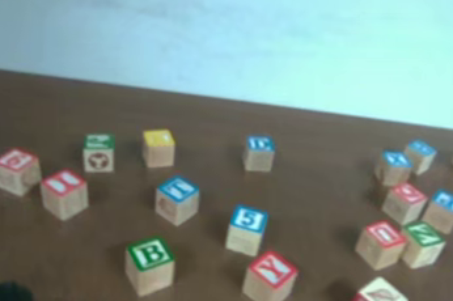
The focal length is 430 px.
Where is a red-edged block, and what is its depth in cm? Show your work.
Position in the image: (271, 271)
Opposite edges: (254, 299), (286, 259)
Span in the image = sqrt((286 - 254)^2 + (299 - 259)^2) = 51 px
Physical span: about 4.1 cm
Depth = focal length * physical span / span in the image = 430 * 4.1 / 51 = 34.6 cm
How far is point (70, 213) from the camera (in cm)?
39.8
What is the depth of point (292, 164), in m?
0.533
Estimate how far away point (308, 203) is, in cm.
47.3
